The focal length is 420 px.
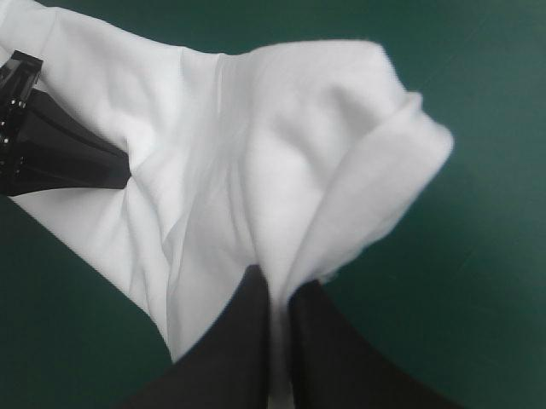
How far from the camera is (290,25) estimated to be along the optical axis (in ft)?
0.864

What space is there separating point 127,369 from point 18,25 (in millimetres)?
295

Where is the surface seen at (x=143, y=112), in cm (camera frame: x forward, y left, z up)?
(29.2, 8.9, 5.0)

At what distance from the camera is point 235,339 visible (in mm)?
81

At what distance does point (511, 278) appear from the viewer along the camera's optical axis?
19.8 cm

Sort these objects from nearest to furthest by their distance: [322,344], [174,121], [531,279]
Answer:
[322,344] < [531,279] < [174,121]

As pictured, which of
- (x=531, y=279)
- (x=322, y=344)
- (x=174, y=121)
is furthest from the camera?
(x=174, y=121)

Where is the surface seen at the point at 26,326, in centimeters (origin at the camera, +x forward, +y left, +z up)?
(32.9, 19.0, -11.0)

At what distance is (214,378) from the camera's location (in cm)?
6.7

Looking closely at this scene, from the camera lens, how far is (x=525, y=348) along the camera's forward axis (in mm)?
192

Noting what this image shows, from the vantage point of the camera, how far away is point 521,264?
7.74 inches

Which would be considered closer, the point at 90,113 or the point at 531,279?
the point at 531,279

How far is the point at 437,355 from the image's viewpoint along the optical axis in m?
0.206

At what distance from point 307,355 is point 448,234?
0.157 metres

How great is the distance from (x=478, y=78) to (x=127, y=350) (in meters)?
0.270

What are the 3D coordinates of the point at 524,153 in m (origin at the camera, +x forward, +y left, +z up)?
(0.202, -0.119, 0.015)

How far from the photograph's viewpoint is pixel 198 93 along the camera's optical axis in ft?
0.926

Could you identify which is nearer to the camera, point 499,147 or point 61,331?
point 499,147

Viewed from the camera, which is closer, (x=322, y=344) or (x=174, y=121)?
(x=322, y=344)

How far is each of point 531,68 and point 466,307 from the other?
119 mm

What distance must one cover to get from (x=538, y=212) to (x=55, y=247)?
1.045ft

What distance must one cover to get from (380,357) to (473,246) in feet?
0.498

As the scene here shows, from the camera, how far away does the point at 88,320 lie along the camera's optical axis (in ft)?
0.996
